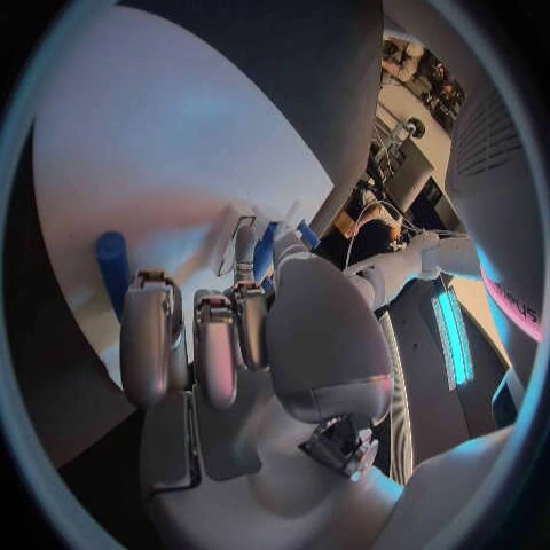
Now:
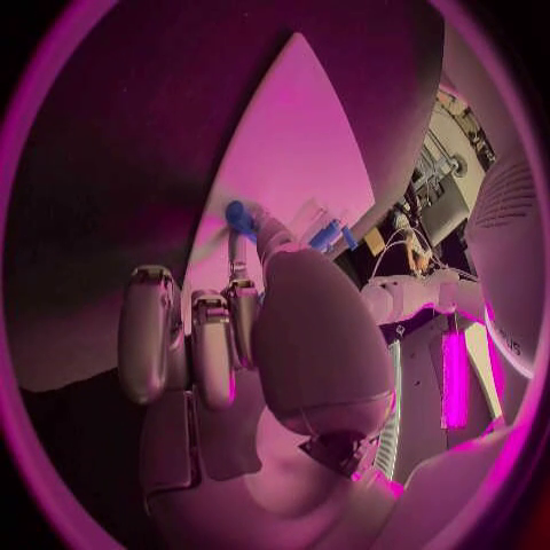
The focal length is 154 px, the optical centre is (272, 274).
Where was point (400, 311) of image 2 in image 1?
[383, 294]
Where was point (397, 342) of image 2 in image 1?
[386, 313]
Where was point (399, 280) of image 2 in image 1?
[376, 261]
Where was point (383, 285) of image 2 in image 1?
[360, 273]
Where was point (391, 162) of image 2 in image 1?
[342, 132]
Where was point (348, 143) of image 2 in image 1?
[258, 111]
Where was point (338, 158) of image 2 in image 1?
[248, 140]
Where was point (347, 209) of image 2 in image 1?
[298, 204]
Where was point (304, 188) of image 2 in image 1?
[204, 203]
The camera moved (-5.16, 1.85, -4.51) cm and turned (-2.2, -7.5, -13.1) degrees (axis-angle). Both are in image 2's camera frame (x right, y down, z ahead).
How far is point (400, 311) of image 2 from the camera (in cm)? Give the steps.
Same point in image 1: (383, 294)
Lens distortion: too large to triangulate
Depth by eye ≈ 34.2 cm
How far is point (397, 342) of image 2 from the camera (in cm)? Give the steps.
Same point in image 1: (386, 313)
Lens distortion: too large to triangulate
Depth by eye ≈ 228.2 cm
